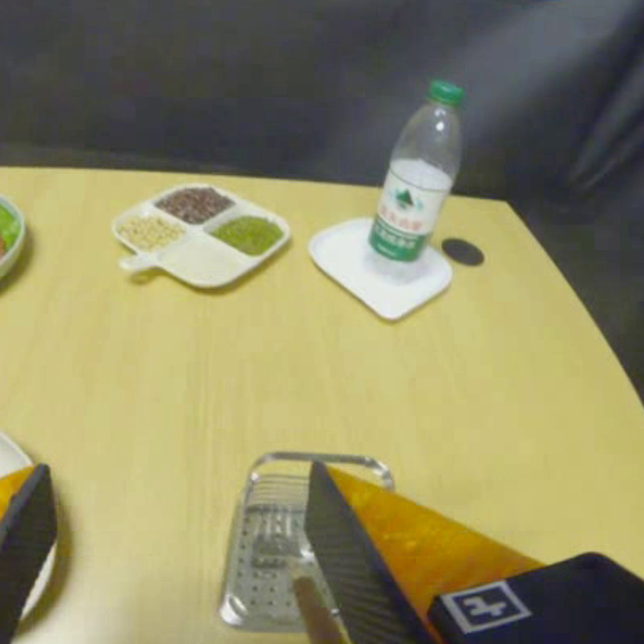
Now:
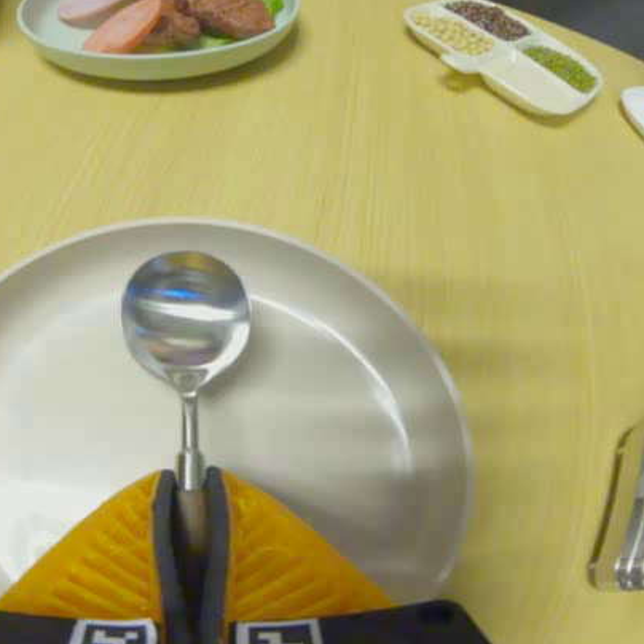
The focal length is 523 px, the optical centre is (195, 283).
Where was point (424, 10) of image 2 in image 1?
[135, 213]
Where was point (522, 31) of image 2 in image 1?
[222, 206]
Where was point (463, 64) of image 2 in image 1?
[141, 263]
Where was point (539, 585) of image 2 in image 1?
[184, 634]
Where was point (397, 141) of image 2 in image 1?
[76, 336]
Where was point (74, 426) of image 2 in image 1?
out of view
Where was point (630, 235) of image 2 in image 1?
[279, 369]
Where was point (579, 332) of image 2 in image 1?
[206, 455]
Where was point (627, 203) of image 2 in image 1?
[283, 342]
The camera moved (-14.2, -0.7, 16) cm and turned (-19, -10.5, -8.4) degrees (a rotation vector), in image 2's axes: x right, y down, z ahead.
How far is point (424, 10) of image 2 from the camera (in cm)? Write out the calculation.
In image 1: (135, 213)
Lens distortion: too large to triangulate
Depth ≈ 36.8 cm
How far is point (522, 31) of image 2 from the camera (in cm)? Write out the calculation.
In image 1: (222, 206)
Lens distortion: too large to triangulate
Depth ≈ 36.7 cm
